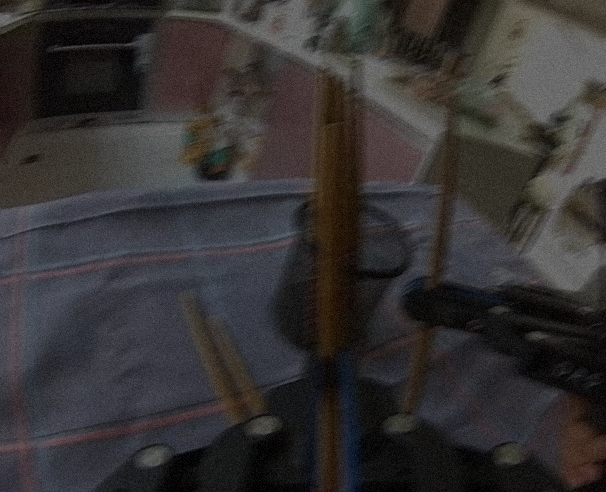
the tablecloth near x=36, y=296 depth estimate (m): 0.228
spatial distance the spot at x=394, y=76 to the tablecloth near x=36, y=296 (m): 1.128
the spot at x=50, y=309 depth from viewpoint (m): 0.224
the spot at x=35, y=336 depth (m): 0.203
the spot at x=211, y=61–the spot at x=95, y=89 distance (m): 0.772
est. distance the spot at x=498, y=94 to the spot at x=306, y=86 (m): 0.664
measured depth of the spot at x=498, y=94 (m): 1.010
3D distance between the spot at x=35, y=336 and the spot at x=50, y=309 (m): 0.026
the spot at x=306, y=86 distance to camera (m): 1.143
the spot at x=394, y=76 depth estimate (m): 1.042
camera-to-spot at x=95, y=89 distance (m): 1.818
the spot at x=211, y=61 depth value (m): 2.030
